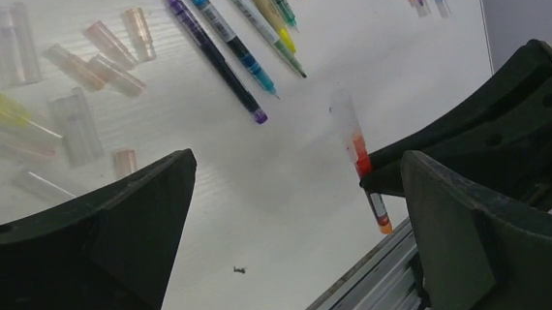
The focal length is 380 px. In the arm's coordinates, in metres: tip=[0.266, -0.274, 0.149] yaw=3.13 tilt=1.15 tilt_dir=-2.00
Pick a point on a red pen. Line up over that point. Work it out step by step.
Red pen: at (363, 166)
Going straight down, the gripper lands at: (162, 155)
Gap right in the image ~ 0.087 m
Gap up in the image ~ -0.007 m
Image right, in the arm's axes = (cos(yaw), sin(yaw)) = (cos(3.13), sin(3.13)) = (-1.000, 0.012)
Image up, in the arm's axes = (-sin(yaw), cos(yaw)) = (-0.012, -1.000)
Move = gap right * image right + gap up * image up = 0.087 * (-1.000, 0.012) + (-0.007) * (-0.012, -1.000) = (-0.087, 0.008) m
Target = tip + move = (0.266, -0.274) + (-0.087, 0.008) = (0.179, -0.266) m
Distance to move = sqrt((-0.087)**2 + 0.008**2) = 0.087 m
Lined up before the move (within 0.02 m)? 0.087 >= 0.02, so no
